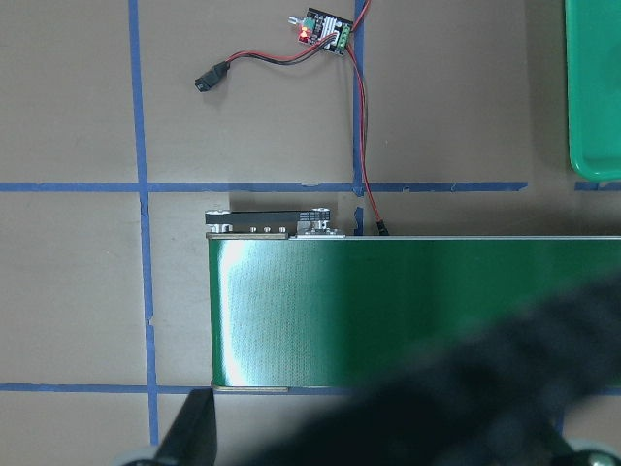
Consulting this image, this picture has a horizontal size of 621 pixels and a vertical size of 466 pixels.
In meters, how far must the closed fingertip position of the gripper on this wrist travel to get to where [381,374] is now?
0.302

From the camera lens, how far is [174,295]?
0.517m

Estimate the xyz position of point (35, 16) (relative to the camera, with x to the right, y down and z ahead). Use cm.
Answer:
(-30.0, -23.5, 48.3)

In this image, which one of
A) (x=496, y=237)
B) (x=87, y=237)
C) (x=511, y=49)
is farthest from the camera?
(x=87, y=237)

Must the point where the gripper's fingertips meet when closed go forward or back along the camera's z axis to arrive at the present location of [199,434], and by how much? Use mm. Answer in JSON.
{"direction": "back", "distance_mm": 33}

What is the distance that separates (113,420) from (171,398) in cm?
7.7

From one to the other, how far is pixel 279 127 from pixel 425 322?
0.255m

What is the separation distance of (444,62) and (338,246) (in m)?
0.231

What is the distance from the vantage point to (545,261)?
432mm

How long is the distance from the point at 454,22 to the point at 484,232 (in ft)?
0.744

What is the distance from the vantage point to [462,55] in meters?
0.479

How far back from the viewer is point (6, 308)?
0.523 meters

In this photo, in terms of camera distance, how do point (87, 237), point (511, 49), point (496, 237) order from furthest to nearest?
point (87, 237) → point (511, 49) → point (496, 237)

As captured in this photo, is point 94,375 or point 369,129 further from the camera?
point 94,375

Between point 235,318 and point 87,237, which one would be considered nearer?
point 235,318

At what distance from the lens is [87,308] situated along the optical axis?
1.709ft

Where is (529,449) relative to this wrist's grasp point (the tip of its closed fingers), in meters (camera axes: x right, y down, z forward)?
(0.045, -0.001, -0.042)

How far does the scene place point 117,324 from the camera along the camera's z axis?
0.522m

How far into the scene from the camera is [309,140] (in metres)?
0.492

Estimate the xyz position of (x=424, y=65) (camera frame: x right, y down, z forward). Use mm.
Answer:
(119, -181, 481)

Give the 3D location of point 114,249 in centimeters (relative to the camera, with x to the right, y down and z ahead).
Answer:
(-22.6, 1.6, 51.2)

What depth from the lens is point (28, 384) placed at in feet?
1.752

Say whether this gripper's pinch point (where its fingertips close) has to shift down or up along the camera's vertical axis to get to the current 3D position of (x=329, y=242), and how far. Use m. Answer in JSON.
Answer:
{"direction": "up", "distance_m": 0.050}

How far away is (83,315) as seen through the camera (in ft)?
1.712

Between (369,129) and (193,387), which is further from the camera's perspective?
(193,387)

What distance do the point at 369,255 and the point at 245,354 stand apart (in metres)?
0.158

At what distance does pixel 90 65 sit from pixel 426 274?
0.419 metres
